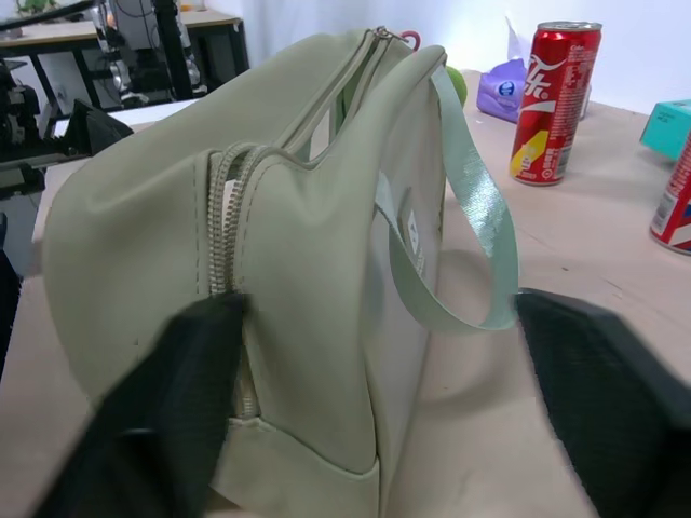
<question>How much farther from the viewer is pixel (81, 139) than pixel (94, 186) (millimetres)?</question>
<answer>Roughly 99 millimetres</answer>
<question>Compare pixel (303, 323) with the strap at (476, 205): which one is closer to the camera?</question>
<answer>Pixel (303, 323)</answer>
<question>Is pixel (152, 267) more distant from the camera than 69 millimetres? (Y/N)</question>
<answer>Y</answer>
<question>For this image, determine the depth of pixel (289, 220). I need it in millimetres.</question>
<answer>Roughly 94 millimetres</answer>
<question>How far back from the lens is pixel (272, 394) (millimetres)?</question>
<answer>Roughly 107 millimetres</answer>
<question>What's the depth to pixel (48, 385) (millimetres)?</question>
<answer>Roughly 245 millimetres</answer>
<question>I need the actual distance from pixel (152, 267) to the strap at (476, 205), not the on-screen one. I need it in millimetres.</question>
<answer>Roughly 161 millimetres</answer>
<question>Taking depth into account, what's the distance between pixel (272, 394) and pixel (303, 323) (millimetres)?</question>
<answer>Roughly 25 millimetres</answer>
